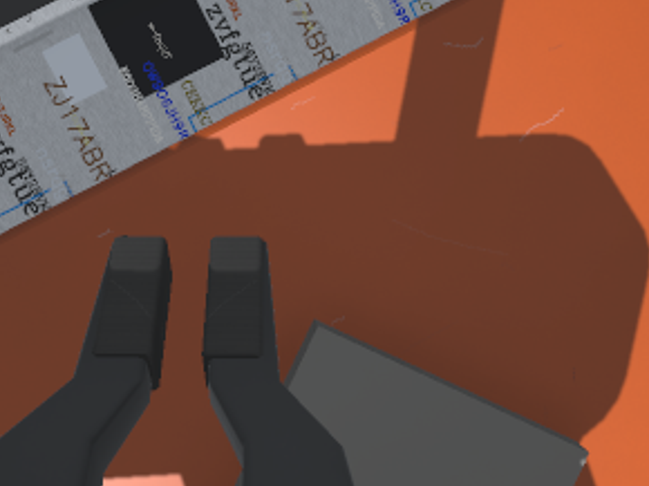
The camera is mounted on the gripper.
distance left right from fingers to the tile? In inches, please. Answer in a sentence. In the left-right direction, the tile is displaced from the claw by 1.9 inches to the right.
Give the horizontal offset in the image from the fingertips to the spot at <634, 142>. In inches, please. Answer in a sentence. For the fingers to line up with the spot at <634, 142>, the hand should shift 3.8 inches to the right.
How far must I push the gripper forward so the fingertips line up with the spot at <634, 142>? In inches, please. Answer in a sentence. Only counting the approach direction, the spot at <634, 142> is forward of the fingertip plane by 1.7 inches.
